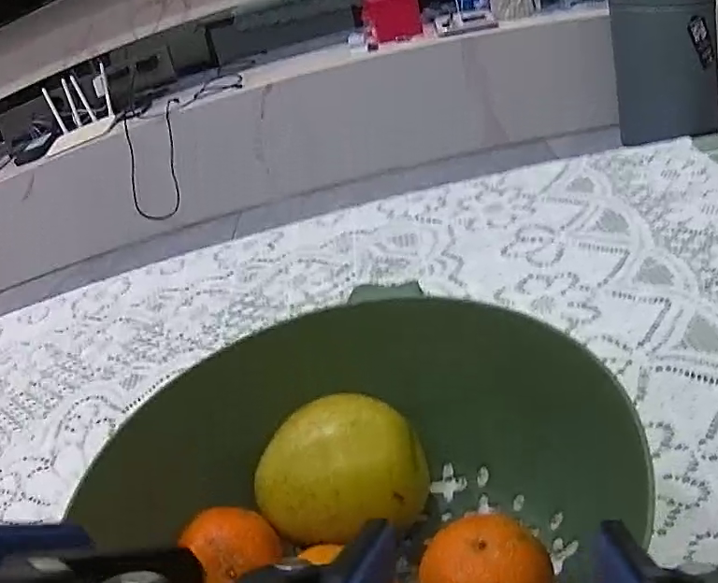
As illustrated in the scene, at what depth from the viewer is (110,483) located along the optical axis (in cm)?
24.6

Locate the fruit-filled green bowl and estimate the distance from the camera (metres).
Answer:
(508, 376), 0.260 metres

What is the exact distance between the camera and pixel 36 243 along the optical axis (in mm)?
1828

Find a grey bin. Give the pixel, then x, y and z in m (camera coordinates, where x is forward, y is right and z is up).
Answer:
(664, 59), at (1.383, 0.645, 0.531)

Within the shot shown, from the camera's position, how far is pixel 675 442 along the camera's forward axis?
27.8cm

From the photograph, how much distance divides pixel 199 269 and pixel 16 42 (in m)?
1.678

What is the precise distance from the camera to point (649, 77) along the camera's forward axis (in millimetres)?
1430

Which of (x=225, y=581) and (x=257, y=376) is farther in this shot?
(x=257, y=376)

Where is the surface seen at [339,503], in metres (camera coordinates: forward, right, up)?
(0.246, -0.008, -0.076)

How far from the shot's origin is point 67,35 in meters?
1.793

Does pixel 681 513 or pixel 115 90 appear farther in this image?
pixel 115 90

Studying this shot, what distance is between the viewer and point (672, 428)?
285 mm

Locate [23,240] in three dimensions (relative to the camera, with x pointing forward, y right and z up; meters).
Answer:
(1.821, -0.954, 0.163)

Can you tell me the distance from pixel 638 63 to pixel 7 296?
1766mm

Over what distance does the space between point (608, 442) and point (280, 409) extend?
140 mm

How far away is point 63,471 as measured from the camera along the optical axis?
38.5 centimetres

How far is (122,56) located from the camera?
1848mm

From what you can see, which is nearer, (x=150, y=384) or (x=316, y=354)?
(x=316, y=354)

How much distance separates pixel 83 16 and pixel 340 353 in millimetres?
1862
